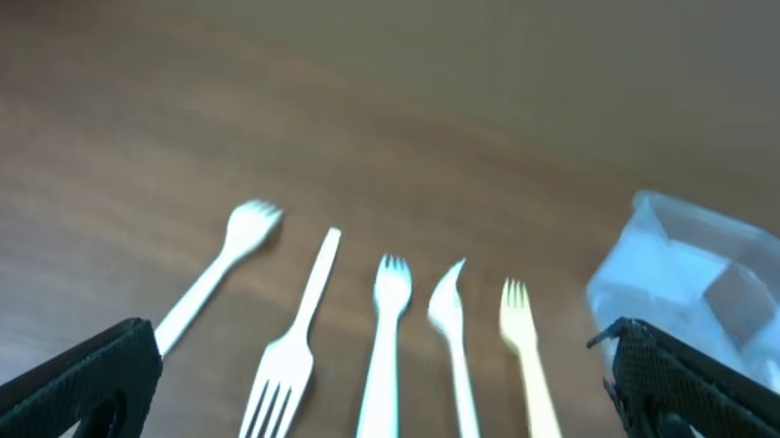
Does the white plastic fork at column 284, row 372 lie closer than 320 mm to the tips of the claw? Yes.
